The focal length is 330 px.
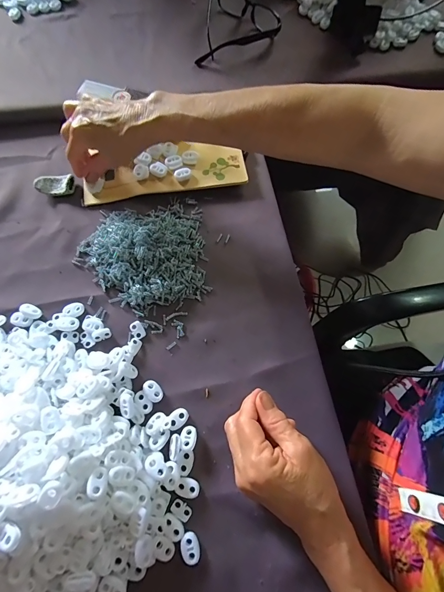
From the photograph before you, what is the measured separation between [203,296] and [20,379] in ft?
0.64

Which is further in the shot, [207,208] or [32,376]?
[207,208]

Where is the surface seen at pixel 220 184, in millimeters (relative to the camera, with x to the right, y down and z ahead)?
(-2, -142, 406)

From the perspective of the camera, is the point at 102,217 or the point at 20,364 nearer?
the point at 20,364

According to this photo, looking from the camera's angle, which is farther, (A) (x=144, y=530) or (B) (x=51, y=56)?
(B) (x=51, y=56)

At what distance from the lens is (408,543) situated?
27.9cm

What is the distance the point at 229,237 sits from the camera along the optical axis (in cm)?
39.3

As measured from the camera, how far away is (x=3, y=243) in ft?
1.26

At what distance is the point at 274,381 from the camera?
33.9 cm

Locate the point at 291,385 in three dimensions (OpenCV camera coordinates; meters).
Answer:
(0.071, 0.091, 0.339)

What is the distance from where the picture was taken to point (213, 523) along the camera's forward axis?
297 mm

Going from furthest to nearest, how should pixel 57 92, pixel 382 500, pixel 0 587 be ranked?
1. pixel 57 92
2. pixel 382 500
3. pixel 0 587

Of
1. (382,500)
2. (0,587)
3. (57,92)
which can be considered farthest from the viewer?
(57,92)

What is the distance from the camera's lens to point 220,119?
0.30m

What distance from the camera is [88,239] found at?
38.5 cm

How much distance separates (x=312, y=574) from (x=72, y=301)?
0.34 metres

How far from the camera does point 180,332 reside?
0.35 meters

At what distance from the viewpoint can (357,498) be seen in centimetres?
30.6

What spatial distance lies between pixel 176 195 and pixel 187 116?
0.11 m

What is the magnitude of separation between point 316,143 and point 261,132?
0.173 ft

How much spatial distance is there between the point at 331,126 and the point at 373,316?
0.25 m

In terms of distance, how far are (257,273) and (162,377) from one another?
0.504ft

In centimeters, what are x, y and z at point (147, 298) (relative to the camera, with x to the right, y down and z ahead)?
(-8.1, 0.2, 35.6)
